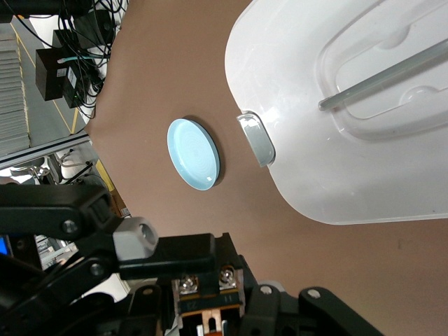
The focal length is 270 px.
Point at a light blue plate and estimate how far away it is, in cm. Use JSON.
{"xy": [192, 148], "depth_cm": 67.1}
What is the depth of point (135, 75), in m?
0.738
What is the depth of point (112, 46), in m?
0.767
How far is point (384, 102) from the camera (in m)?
0.207
